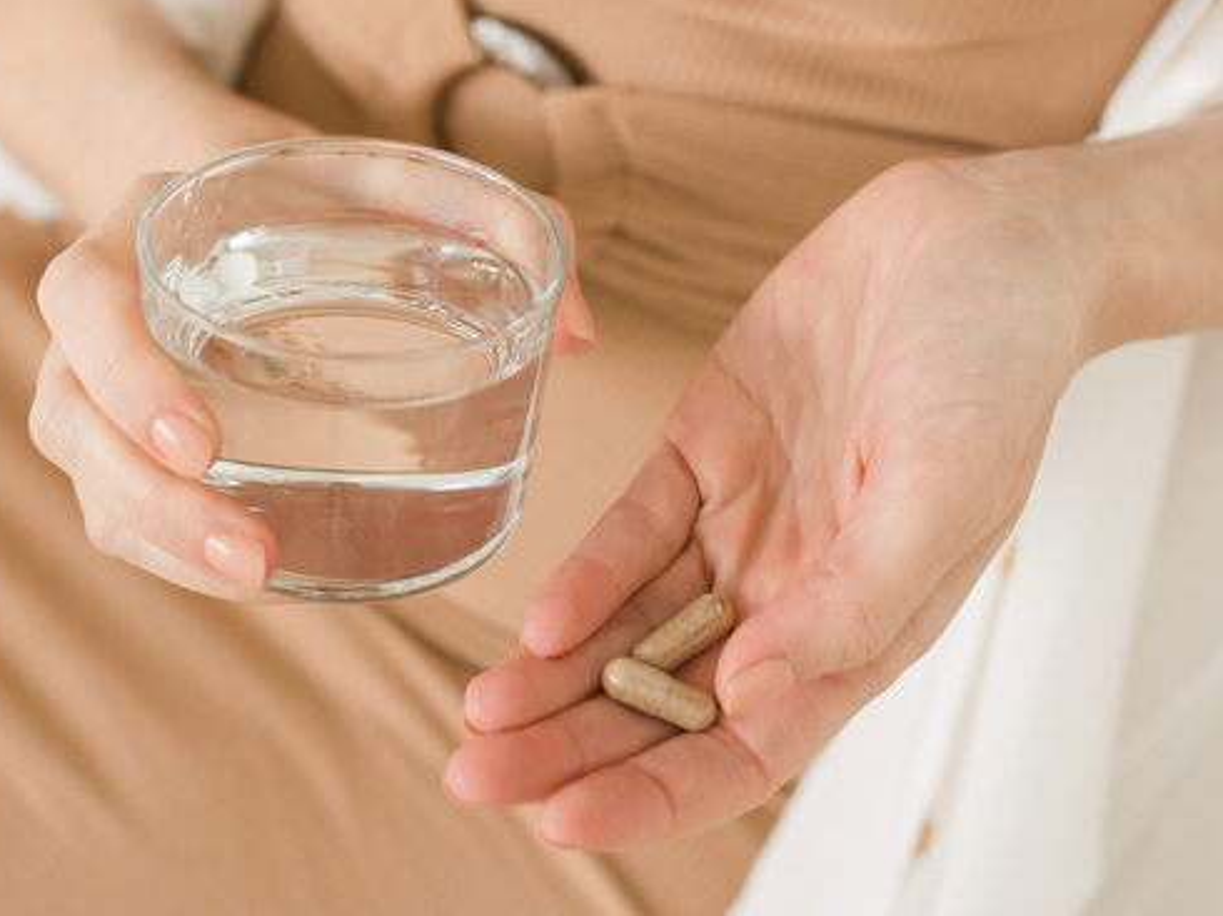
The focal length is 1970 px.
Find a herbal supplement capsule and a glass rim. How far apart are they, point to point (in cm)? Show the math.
Herbal supplement capsule: pixel (657, 695), depth ≈ 34.0 cm
Glass rim: pixel (373, 153), depth ≈ 36.2 cm
Gap in the image plane ≈ 10.9 cm
Depth gap = 36.2 - 34.0 = 2.2 cm
Distance = √(gap in the image plane² + depth gap²) = √(10.9² + 2.2²) = 11.1 cm
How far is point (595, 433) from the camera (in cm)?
46.2
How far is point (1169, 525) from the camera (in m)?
0.420
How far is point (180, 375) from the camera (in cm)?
32.5
